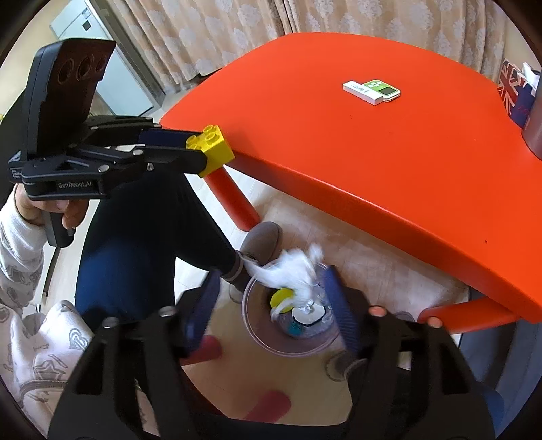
Input: Check if the point at 172,166 is closer to camera than the point at 363,305.
[1] No
[2] Yes
Output: [1]
Input: Determine whether the point at 357,305 or the point at 218,86 is closer to the camera.
[1] the point at 218,86
[2] the point at 357,305
Output: [2]
Input: Camera-wise, the point at 355,186 or the point at 238,90, which is closer?
[1] the point at 238,90
[2] the point at 355,186
Output: [2]
Input: Looking at this photo, what's the depth of the point at 358,189?
[1] 8.2 cm
[2] 16.1 cm
[3] 31.7 cm
[4] 4.1 cm
Output: [2]
Input: how far is the point at 363,305 from the point at 218,86 in real life
[1] 12.0 cm
[2] 22.4 cm
[3] 42.0 cm
Output: [3]
Input: distance the point at 238,90 and the point at 357,305
[1] 65.0 cm
[2] 35.2 cm
Output: [2]
